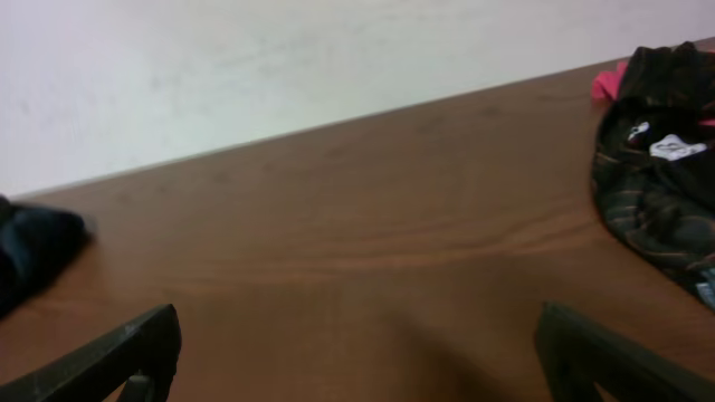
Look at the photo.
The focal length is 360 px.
Euclidean the spot at (x=368, y=160)–the spot at (x=232, y=383) (m): 0.310
true distance the spot at (x=516, y=209) to the spot at (x=324, y=285) (m): 0.192
lens-to-spot at (x=457, y=93) distance (m): 0.567
camera depth of the spot at (x=232, y=383) (m): 0.274
camera depth of the spot at (x=516, y=209) (m): 0.338
closest between the spot at (x=400, y=98) and the spot at (x=656, y=350): spot at (x=656, y=350)
